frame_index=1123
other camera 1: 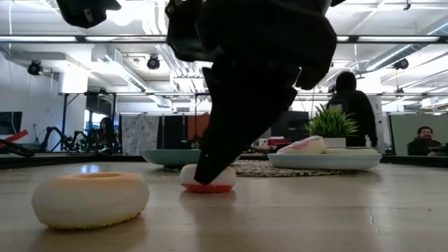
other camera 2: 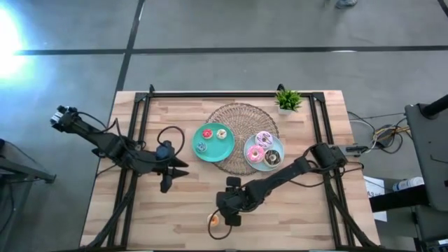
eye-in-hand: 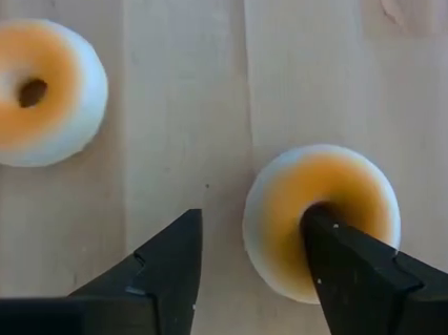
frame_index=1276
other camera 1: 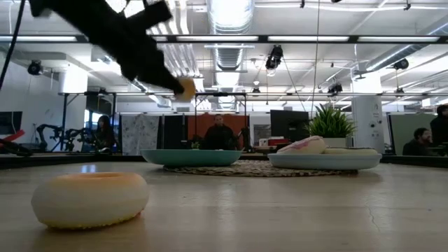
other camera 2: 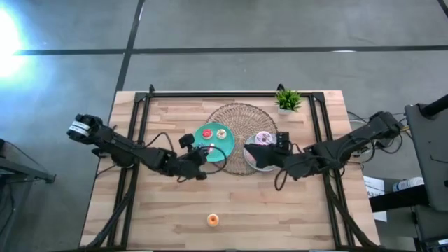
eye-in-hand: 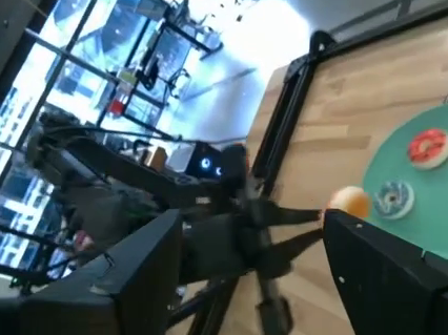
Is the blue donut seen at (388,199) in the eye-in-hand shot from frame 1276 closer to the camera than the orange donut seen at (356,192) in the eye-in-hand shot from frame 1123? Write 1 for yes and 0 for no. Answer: 0
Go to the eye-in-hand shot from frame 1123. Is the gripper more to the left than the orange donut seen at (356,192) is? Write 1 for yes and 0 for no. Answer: 1
